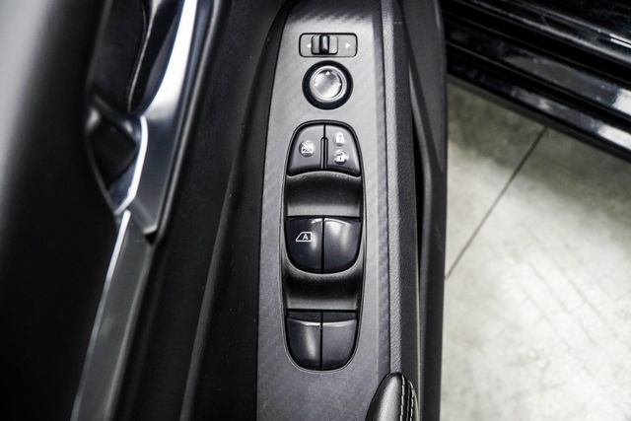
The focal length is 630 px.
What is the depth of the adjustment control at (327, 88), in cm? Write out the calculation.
Endpoints: (303, 86), (351, 86)
Actual size ≈ 3.1 cm
Size in the image = 351 − 303 = 48 px
Distance from the camera = focal length × actual size / size in the image = 630 × 3.1 / 48 = 40.7 cm
